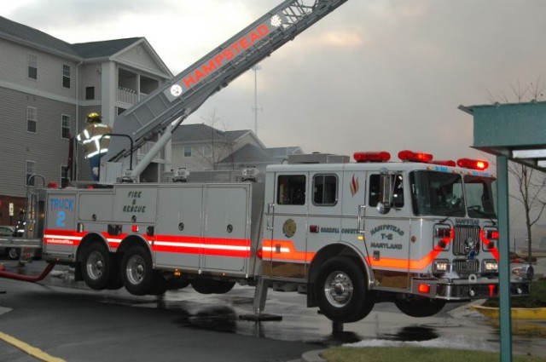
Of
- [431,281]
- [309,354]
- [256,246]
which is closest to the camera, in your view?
[309,354]

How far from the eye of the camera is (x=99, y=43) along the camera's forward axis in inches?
1673

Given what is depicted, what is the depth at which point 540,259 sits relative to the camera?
3566 centimetres

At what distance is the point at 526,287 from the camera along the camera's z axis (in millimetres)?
11125

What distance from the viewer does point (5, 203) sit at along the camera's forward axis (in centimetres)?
3559

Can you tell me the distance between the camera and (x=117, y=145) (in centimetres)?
1803

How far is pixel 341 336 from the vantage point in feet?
35.1

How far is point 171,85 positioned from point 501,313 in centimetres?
1299

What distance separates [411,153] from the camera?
10.7 m

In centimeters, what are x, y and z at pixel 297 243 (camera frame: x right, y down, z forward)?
(39, 100, 1148)

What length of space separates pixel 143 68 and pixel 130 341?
34.2 meters

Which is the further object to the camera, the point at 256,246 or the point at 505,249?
the point at 256,246

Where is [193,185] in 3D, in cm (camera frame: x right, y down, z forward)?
(-147, 8, 1313)

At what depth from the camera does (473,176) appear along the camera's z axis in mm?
11305

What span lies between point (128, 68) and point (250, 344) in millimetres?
33790

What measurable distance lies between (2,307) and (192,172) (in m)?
4.25

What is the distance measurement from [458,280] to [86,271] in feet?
26.1

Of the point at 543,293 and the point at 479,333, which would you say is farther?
the point at 543,293

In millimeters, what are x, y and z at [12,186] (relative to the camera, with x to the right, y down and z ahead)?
(-13241, 260, 36219)

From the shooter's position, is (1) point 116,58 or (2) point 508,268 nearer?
(2) point 508,268

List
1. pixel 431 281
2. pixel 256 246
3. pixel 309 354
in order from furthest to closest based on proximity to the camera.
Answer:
pixel 256 246, pixel 431 281, pixel 309 354

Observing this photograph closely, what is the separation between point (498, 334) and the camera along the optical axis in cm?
1106

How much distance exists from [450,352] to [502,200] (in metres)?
2.31
